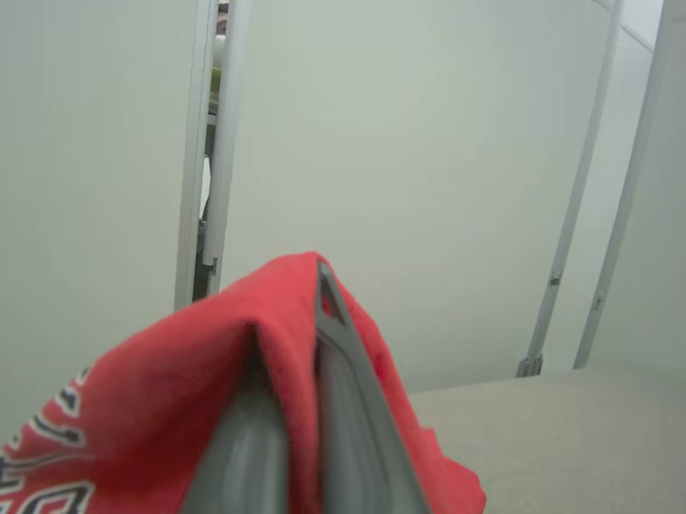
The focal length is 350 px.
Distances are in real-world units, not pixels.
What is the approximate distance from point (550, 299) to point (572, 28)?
796 millimetres

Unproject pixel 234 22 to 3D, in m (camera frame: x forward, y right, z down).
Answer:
(0.534, -0.174, -0.376)

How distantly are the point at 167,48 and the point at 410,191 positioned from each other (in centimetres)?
54.8

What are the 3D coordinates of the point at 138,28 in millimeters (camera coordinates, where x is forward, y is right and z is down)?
(471, -298, -335)

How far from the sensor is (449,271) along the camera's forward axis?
0.95 meters

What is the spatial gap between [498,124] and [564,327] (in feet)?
2.35

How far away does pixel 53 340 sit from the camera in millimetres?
509

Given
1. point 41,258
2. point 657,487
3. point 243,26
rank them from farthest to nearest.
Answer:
point 243,26 → point 41,258 → point 657,487

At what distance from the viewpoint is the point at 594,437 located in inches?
19.94

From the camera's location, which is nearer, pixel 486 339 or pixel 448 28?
pixel 448 28

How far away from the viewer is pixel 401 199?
2.636 ft

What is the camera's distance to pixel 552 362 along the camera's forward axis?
3.942 feet

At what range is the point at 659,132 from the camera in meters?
0.95

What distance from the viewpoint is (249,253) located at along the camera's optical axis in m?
0.65

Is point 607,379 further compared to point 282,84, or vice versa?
point 607,379

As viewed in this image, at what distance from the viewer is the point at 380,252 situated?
0.81m

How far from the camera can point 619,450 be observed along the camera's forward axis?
48.3 centimetres

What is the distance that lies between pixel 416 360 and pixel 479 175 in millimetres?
515

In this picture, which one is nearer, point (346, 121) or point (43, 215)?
point (43, 215)

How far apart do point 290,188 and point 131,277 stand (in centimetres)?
32.1

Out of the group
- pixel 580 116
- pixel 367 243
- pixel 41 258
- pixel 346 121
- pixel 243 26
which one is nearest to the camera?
pixel 41 258

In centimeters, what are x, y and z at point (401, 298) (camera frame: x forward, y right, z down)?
(88.7, 14.4, 10.4)

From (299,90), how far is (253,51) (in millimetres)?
101
